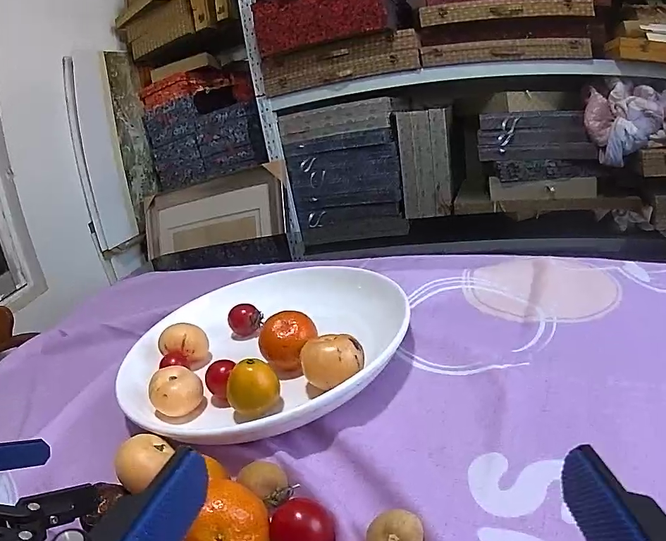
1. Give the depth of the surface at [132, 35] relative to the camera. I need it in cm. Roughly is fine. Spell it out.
One hundred fifty-three centimetres
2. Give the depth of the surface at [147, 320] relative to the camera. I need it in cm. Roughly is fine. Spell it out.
Fifty centimetres
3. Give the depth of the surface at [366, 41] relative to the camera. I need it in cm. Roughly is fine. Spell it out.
One hundred twenty-two centimetres
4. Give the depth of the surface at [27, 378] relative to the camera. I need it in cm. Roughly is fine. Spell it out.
Forty-five centimetres
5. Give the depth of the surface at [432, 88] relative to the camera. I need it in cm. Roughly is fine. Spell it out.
One hundred thirty-five centimetres
